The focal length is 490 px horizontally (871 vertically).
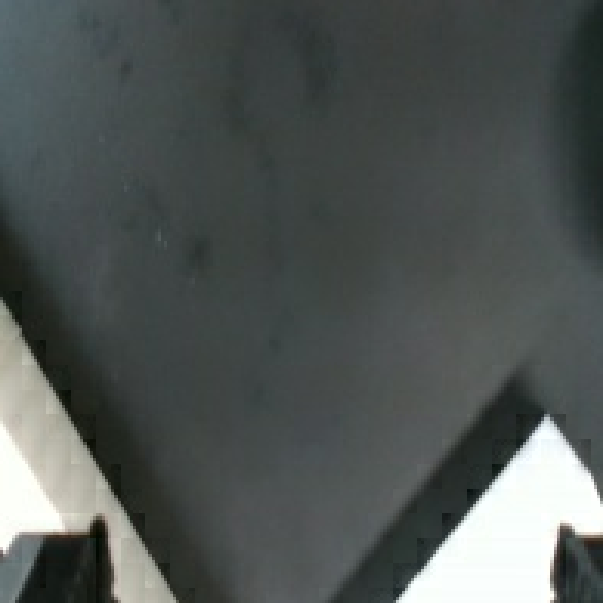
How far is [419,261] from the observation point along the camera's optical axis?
195mm

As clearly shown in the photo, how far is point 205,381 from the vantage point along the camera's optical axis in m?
0.198

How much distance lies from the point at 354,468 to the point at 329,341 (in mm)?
34

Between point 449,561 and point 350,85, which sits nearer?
point 350,85

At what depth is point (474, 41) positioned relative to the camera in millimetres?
182

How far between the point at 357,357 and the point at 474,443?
5.6 cm

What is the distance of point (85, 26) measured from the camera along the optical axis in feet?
0.573

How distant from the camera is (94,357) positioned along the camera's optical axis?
194 millimetres

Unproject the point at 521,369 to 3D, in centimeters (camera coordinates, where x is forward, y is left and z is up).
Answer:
(20.4, -9.1, -1.6)

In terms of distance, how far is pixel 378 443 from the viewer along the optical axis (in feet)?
0.677

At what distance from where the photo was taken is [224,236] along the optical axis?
189 millimetres

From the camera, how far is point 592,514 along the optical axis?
0.180m

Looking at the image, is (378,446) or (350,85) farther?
(378,446)

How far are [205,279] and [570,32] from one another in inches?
5.79

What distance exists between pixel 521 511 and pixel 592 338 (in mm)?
52

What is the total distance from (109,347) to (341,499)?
4.01 inches

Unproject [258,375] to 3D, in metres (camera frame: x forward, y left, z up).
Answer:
(0.199, 0.018, -0.017)

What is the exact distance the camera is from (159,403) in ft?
0.651

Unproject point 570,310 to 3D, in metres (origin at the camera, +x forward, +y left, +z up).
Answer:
(0.201, -0.110, -0.002)

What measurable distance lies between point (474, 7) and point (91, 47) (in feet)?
0.456
